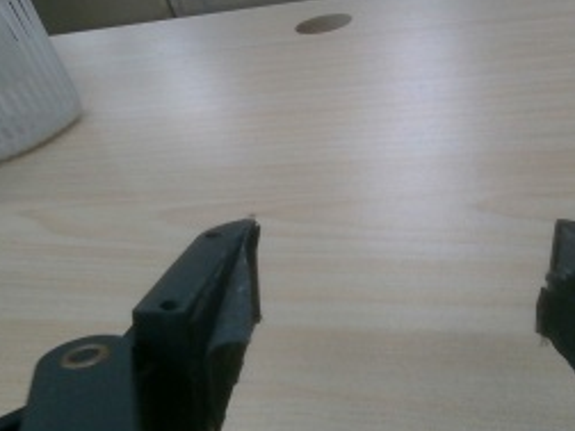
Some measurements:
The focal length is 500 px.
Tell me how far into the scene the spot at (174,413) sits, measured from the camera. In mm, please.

74 mm

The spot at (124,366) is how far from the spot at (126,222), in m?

0.23 m

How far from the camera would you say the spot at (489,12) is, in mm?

435 mm

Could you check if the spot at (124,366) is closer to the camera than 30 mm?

Nope

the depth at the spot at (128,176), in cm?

33 cm

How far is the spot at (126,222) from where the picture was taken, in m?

0.29 m

